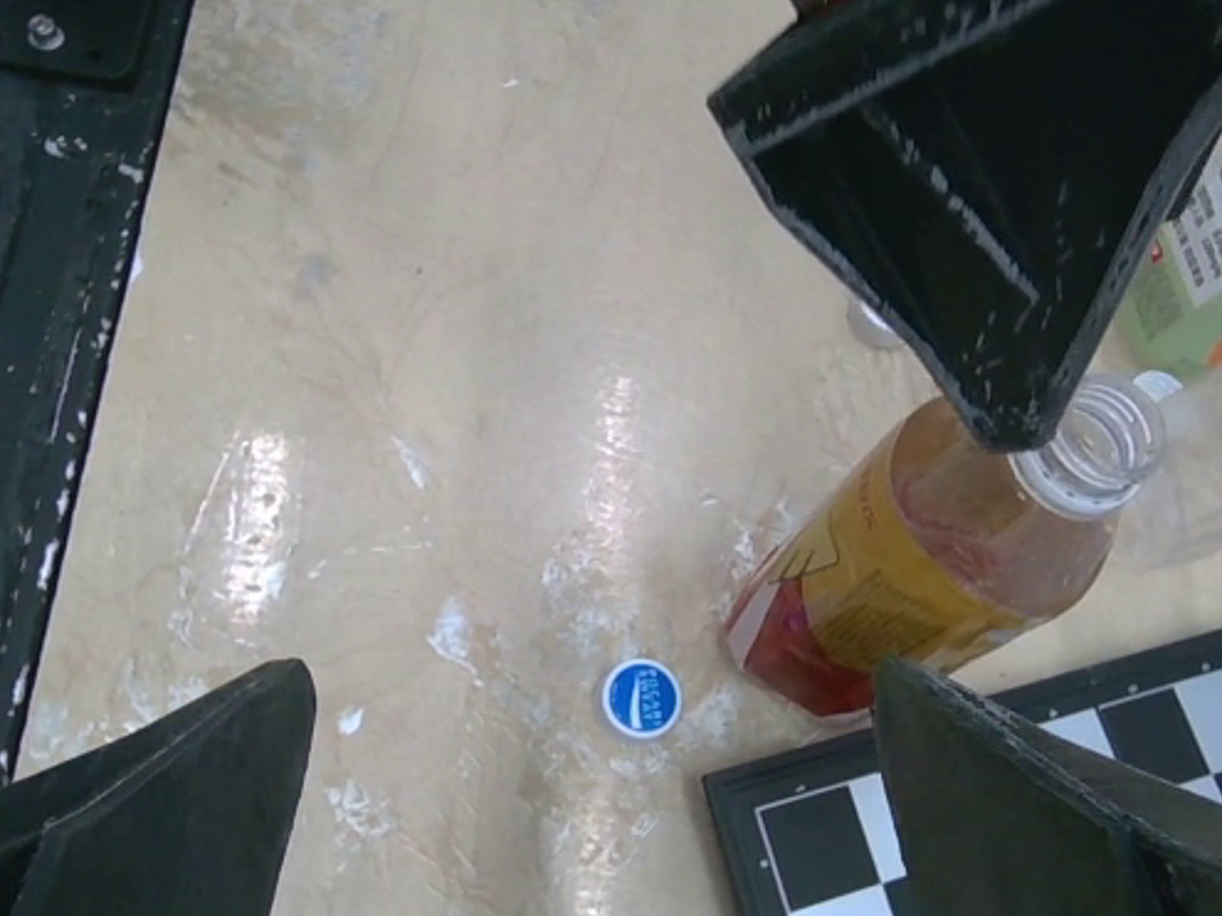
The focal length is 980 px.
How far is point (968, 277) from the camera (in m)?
0.156
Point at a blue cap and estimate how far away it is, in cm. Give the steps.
Location: (643, 704)
Edges: (603, 698), (680, 698)
Span in pixels = 680 - 603 = 77 px
Actual span ≈ 2.8 cm
Distance = focal length * actual span / span in pixels = 980 * 2.8 / 77 = 35.6 cm
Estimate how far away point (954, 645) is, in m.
0.265
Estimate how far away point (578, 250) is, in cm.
41.8
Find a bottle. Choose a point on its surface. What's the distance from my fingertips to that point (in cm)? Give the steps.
Where the fingertips would meet: pixel (590, 682), depth ≈ 14.9 cm
Bottle: pixel (951, 544), depth ≈ 23.7 cm
Forward = object depth - fingertip depth = 23.7 - 14.9 = 8.8 cm
Right of the fingertips ≈ 8.7 cm
Down from the fingertips ≈ -2.3 cm
Total distance = sqrt(forward^2 + right^2 + down^2) = sqrt(8.8^2 + 8.7^2 + (-2.3)^2) = 12.6 cm
